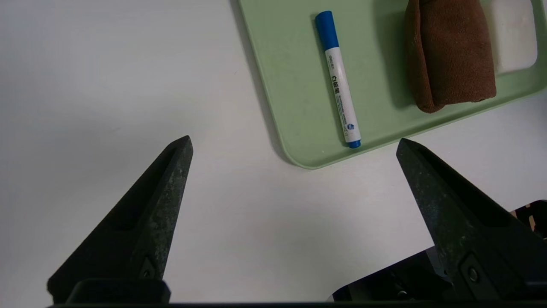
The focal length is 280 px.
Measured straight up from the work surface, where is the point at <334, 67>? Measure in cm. 1.7
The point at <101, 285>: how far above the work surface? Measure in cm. 22.0
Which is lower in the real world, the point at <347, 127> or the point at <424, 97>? point at <347, 127>
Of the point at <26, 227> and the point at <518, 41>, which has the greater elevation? point at <518, 41>
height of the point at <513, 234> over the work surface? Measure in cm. 22.8
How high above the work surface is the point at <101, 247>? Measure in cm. 20.8
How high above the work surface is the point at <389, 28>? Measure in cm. 0.0
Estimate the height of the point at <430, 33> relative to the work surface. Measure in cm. 5.1
